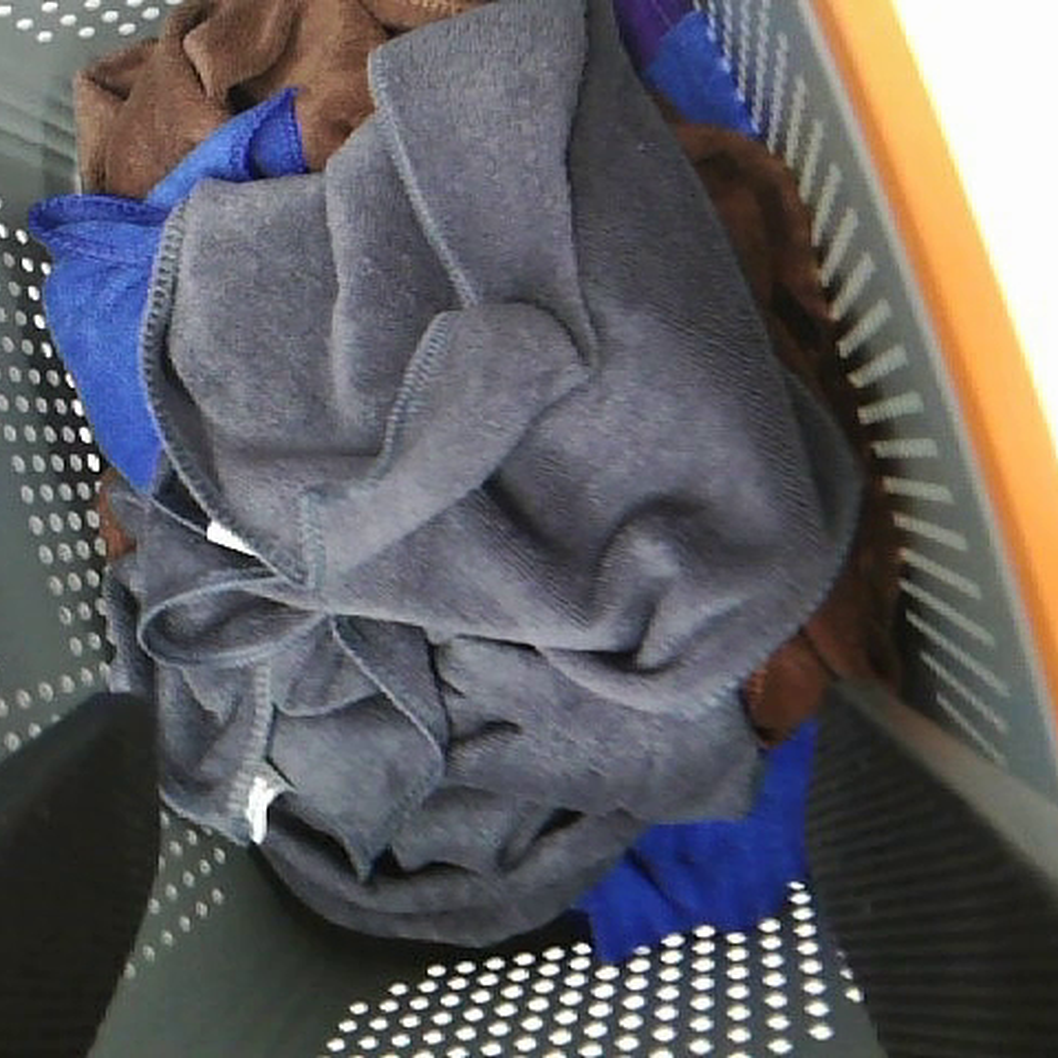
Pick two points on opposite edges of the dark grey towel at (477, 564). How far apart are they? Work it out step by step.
Actual size ≈ 21.9 cm
Edges: (272, 181), (626, 842)
Size in pixels = √((626 - 272)² + (842 - 181)²) = 750 px
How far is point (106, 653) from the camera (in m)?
0.360
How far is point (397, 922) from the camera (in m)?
0.350
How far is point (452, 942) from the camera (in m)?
0.346
